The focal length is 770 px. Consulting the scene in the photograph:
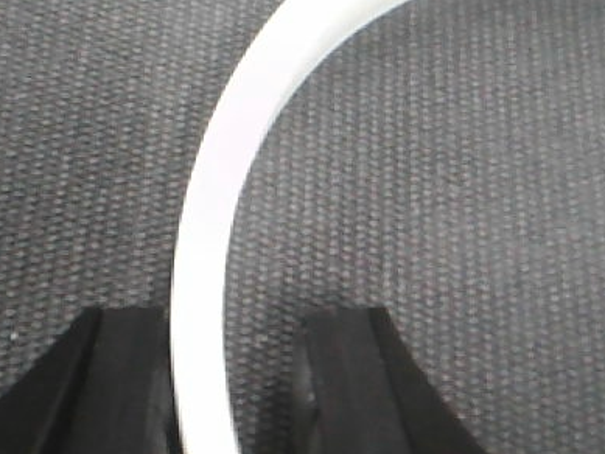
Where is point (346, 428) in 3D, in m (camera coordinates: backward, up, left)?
(-0.087, -0.021, -0.004)

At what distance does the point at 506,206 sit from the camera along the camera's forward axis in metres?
0.146

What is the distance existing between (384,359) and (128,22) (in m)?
0.082

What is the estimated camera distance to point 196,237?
111 millimetres

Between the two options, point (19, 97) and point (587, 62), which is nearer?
point (19, 97)

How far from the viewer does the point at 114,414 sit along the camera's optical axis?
8.7 cm

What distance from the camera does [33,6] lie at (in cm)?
13.8

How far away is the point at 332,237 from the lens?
13.9cm

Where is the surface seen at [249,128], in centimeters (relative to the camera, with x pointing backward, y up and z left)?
(-11.7, 1.5, 0.8)

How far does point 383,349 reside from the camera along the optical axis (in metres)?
0.099

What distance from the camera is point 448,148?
0.147m

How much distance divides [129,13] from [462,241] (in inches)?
2.97

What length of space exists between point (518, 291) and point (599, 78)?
1.85 inches

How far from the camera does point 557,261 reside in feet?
0.479

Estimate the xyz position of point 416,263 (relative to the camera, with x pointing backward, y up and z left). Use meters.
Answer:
(-0.141, -0.006, -0.020)

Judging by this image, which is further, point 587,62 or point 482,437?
point 587,62

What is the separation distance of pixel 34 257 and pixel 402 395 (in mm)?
69

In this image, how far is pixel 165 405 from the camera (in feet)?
0.313

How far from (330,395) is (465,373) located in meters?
0.054

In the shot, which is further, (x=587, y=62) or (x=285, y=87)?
(x=587, y=62)

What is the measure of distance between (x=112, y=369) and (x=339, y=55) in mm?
79
